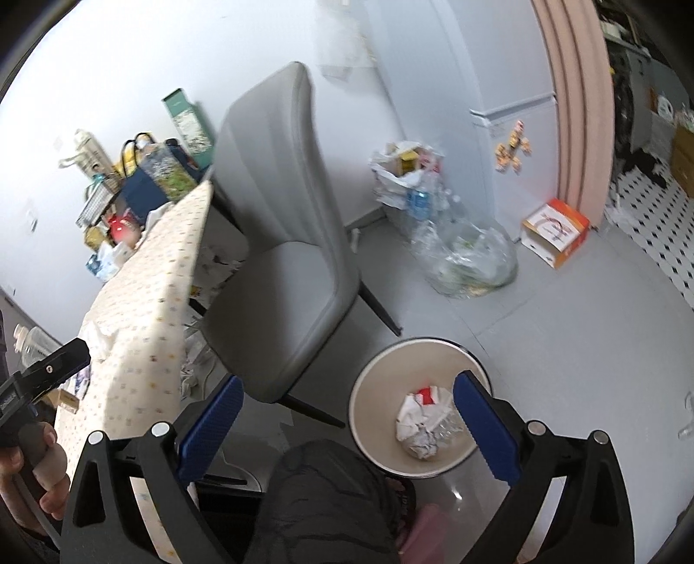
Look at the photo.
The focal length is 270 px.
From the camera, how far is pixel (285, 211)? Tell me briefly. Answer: Looks like 699 millimetres.
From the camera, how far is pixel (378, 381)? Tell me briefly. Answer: Looks like 492 millimetres.
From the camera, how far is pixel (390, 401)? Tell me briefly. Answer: Looks like 557 millimetres.
